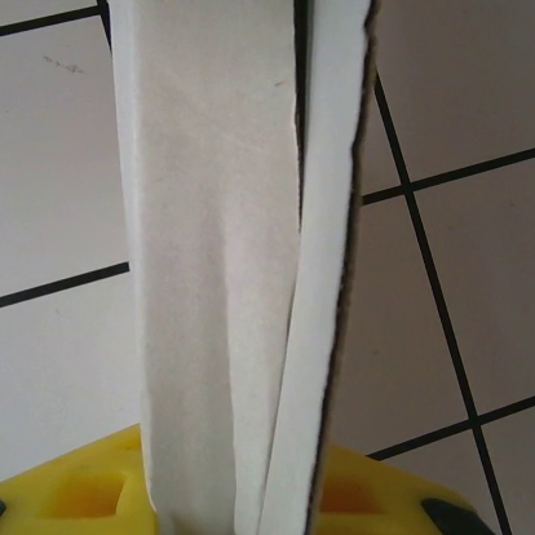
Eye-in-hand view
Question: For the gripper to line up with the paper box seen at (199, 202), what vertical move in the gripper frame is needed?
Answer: Up: 5.1 centimeters

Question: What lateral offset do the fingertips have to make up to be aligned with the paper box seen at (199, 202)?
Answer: Left: 0.2 centimeters

